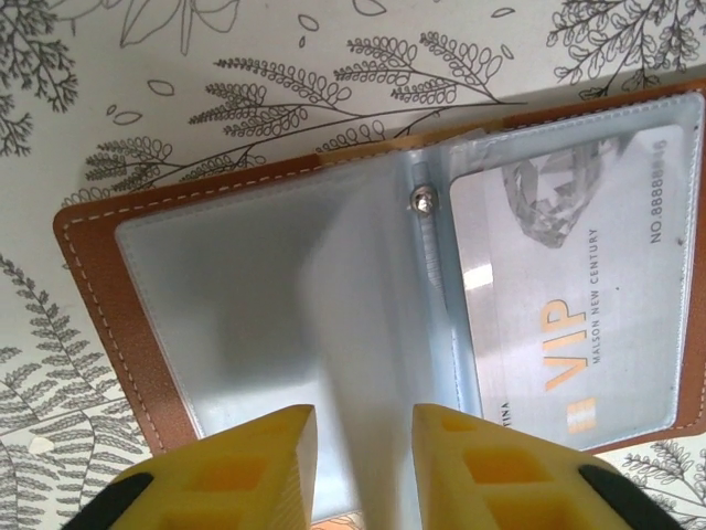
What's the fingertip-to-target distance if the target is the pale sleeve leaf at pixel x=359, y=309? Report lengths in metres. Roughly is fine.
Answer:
approximately 0.03m
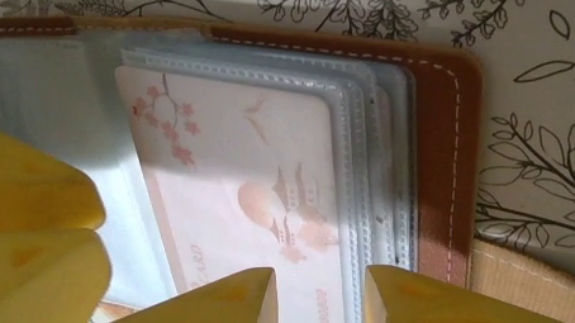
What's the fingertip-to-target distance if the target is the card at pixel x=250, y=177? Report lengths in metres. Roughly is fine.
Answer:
approximately 0.03m
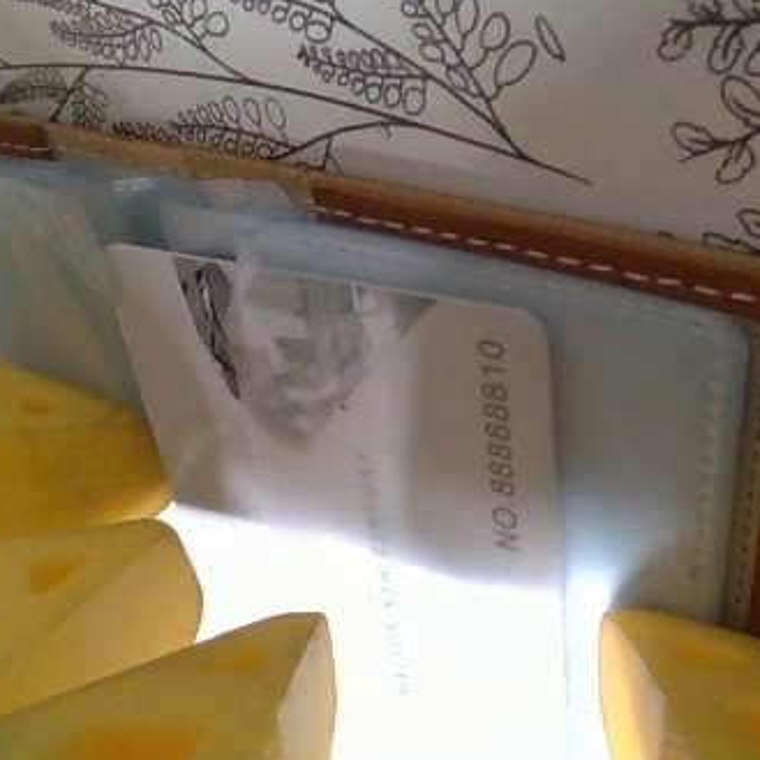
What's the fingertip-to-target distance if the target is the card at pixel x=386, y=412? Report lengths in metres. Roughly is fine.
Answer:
approximately 0.03m
